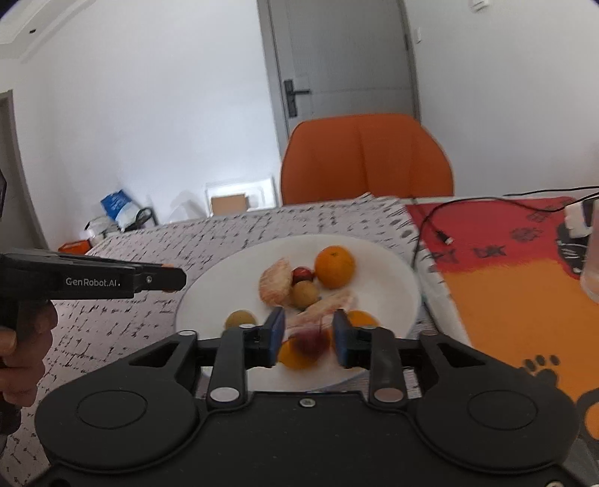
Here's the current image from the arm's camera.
In this image, is the surface at (193, 166) over 0.9 metres away from the camera? (yes/no)
Answer:
yes
Depth-wise, the surface at (324, 90) or the surface at (356, 381): which comes first?
Answer:
the surface at (356, 381)
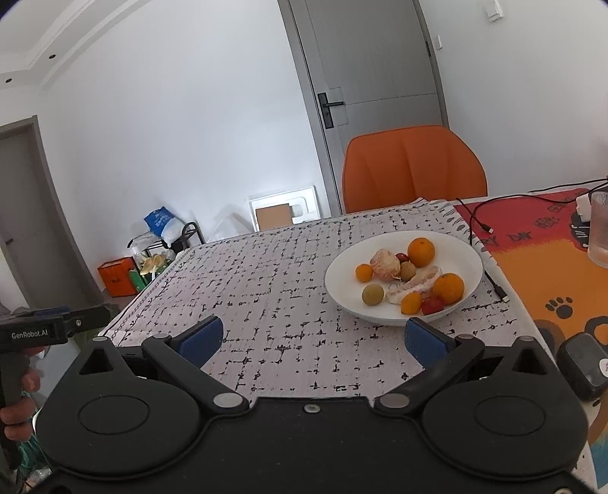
In this image, is the surface at (194, 231) over 0.9 metres away from the camera? (yes/no)
Answer:
yes
Depth-wise, the surface at (181, 239) or the surface at (358, 52): which comes first?
Answer:
the surface at (358, 52)
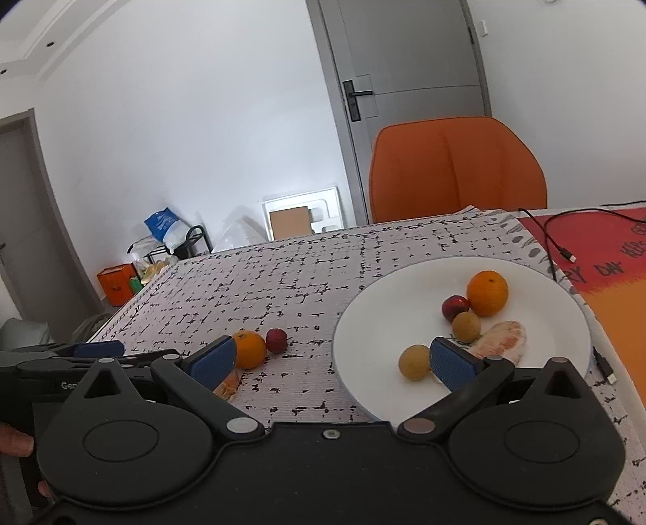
In this image, is the surface at (505, 65) over 2 metres away from the camera? (yes/no)
Answer:
no
